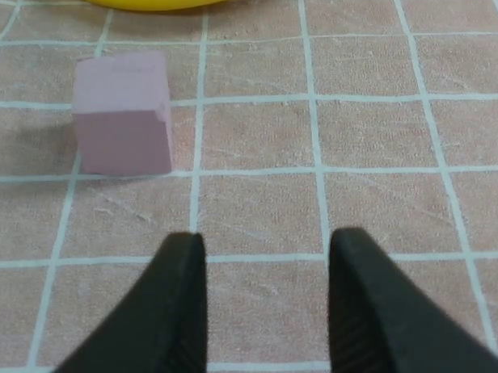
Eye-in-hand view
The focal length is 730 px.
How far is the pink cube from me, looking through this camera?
272mm.

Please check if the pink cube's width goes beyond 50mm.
No.

